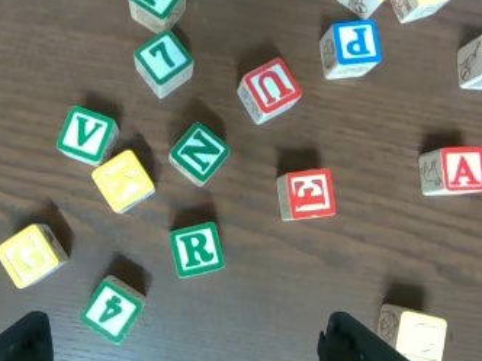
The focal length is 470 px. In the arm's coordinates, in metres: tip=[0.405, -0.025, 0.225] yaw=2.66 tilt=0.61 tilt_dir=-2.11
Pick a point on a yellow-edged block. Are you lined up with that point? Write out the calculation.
Yellow-edged block: at (119, 177)
Spot straight below the gripper: (166, 274)
Offset right in the picture ≈ -0.030 m
Offset up in the picture ≈ 0.062 m
Picture right, in the arm's axes = (cos(yaw), sin(yaw)) = (cos(2.66), sin(2.66)) = (-0.886, 0.463)
Picture up, in the arm's axes = (-sin(yaw), cos(yaw)) = (-0.463, -0.886)
Move = offset right × picture right + offset up × picture up = -0.030 × (-0.886, 0.463) + 0.062 × (-0.463, -0.886) = (-0.002, -0.069) m
New position = tip + move = (0.405, -0.025) + (-0.002, -0.069) = (0.403, -0.094) m
Length of the move = √((-0.002)² + (-0.069)²) = 0.069 m
Lined up (within 0.02 m)? 0.069 ≥ 0.02, so no
